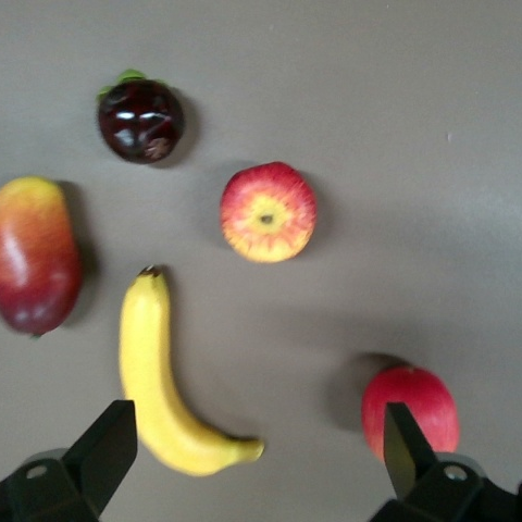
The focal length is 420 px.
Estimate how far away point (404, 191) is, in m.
0.341
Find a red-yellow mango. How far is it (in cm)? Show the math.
Pixel: (32, 257)
Endpoints: (8, 183), (50, 329)
Apparent size = sqrt((50 - 8)**2 + (329 - 183)**2) = 152 px
True size ~ 11.2 cm
Distance from the camera = focal length * true size / apparent size = 420 * 11.2 / 152 = 30.9 cm
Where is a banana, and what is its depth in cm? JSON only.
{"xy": [162, 381], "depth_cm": 34.1}
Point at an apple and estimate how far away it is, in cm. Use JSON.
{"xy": [268, 212], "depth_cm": 28.3}
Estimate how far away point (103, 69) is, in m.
0.325
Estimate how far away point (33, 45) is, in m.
0.322
